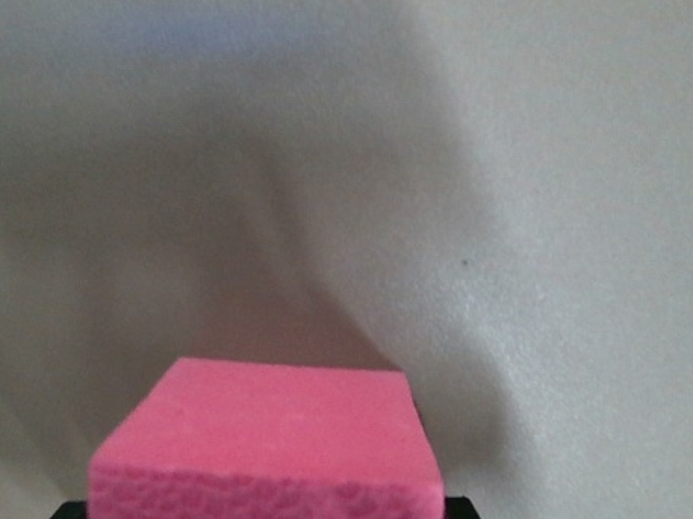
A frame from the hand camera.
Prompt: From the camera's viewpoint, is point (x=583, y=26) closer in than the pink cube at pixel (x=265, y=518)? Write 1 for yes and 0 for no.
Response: 0

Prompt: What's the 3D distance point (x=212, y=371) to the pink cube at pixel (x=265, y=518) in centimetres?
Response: 5.3

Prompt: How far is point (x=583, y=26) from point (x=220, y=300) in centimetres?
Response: 10.7

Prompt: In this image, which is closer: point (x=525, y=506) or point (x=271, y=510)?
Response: point (x=271, y=510)

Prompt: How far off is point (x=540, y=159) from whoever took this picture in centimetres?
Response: 14.3

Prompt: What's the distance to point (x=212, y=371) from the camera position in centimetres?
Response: 13.8

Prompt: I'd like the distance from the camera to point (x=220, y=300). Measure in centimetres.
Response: 14.6

